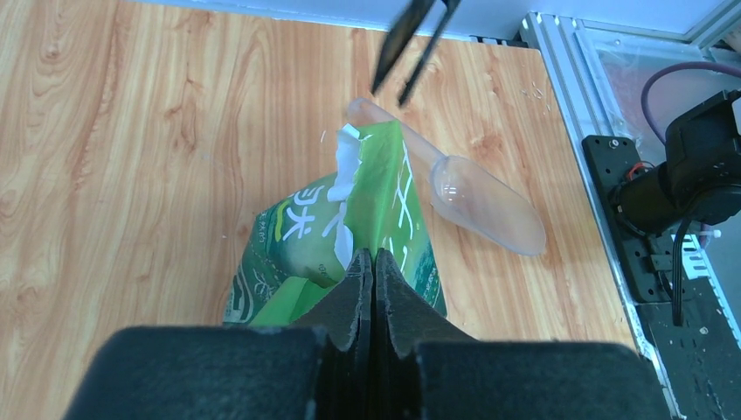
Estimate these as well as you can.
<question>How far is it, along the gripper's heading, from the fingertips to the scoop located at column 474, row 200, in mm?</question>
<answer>around 172 mm</answer>
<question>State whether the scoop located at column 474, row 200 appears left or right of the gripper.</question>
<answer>right</answer>
